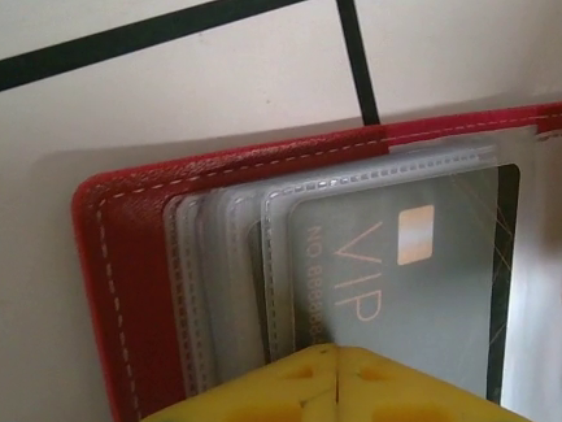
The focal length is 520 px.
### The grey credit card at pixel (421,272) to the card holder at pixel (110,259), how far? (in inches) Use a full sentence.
The distance of the grey credit card at pixel (421,272) from the card holder at pixel (110,259) is about 2.2 in.

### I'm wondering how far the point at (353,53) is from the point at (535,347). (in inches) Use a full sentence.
The estimated distance from the point at (353,53) to the point at (535,347) is 3.6 in.

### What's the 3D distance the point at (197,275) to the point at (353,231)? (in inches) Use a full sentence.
The actual distance between the point at (197,275) and the point at (353,231) is close to 1.1 in.

